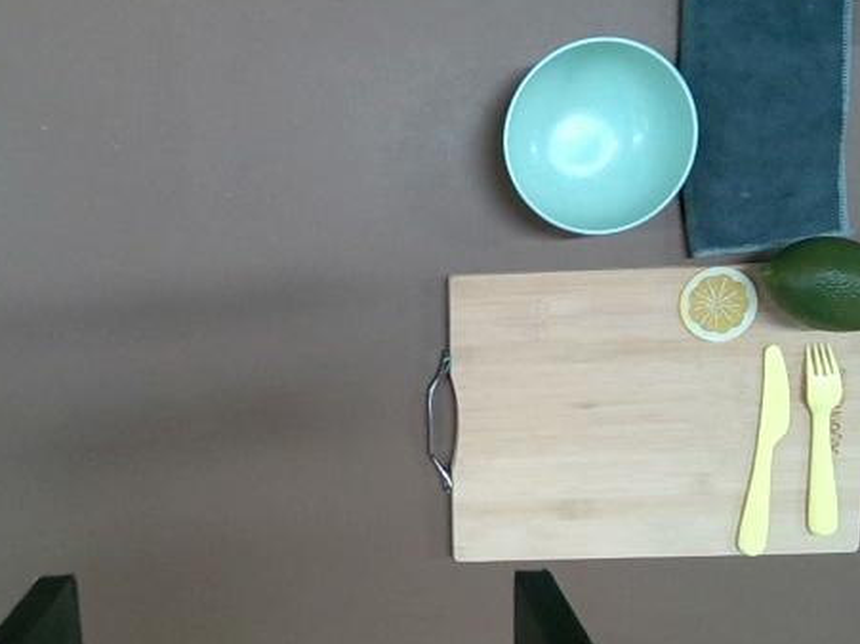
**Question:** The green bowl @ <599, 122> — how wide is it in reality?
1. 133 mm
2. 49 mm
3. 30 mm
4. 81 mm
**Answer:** 1

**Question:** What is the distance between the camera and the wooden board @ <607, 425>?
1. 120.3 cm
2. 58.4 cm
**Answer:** 2

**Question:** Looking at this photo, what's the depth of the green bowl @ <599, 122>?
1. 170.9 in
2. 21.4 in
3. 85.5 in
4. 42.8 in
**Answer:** 2

